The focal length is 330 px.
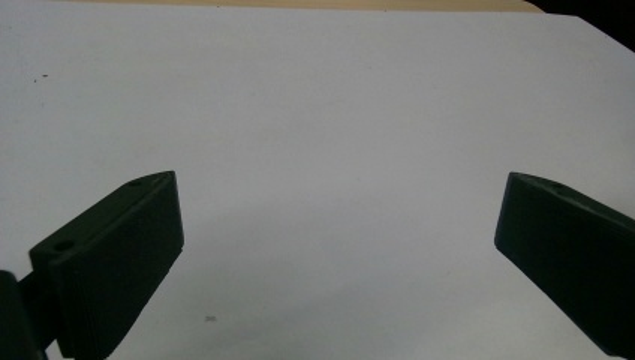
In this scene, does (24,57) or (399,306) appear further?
(24,57)

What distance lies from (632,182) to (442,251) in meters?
0.222

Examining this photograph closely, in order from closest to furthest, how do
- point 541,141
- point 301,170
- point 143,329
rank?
point 143,329
point 301,170
point 541,141

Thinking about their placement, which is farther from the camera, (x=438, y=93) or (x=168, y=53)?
(x=438, y=93)

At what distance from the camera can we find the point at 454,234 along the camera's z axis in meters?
0.207

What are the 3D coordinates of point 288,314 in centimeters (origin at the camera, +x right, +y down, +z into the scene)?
(-1.4, 6.5, 15.7)

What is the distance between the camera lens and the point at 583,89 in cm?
37.2

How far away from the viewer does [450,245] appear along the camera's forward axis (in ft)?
0.660

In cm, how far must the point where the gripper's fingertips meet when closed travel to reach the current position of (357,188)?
10.1

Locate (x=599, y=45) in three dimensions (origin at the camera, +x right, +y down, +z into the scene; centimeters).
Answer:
(41.0, -19.6, 47.0)

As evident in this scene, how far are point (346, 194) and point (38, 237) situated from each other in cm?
16.2

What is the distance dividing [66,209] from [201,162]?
0.233ft

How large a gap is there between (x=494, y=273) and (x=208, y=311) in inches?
6.47

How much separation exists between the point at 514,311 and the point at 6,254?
0.258 metres

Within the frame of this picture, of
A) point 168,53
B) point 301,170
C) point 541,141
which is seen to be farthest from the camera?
point 541,141

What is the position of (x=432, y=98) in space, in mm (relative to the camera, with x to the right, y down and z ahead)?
(104, -75, 295)

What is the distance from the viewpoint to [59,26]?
0.245m

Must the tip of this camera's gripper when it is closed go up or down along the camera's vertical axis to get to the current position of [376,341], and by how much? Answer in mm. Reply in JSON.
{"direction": "down", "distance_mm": 71}

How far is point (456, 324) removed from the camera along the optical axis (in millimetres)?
172

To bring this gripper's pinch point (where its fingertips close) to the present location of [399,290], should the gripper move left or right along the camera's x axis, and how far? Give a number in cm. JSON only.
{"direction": "right", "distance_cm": 3.5}

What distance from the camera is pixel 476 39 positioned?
0.391m

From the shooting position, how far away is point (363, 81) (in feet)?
0.940

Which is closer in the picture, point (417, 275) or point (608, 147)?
point (417, 275)

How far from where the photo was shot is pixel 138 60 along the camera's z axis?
24.1 cm

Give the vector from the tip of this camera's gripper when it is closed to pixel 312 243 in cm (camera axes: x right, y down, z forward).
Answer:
(-1.3, 2.8, 6.8)

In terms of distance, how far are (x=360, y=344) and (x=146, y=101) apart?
0.200 meters

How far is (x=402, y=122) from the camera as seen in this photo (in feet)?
0.866
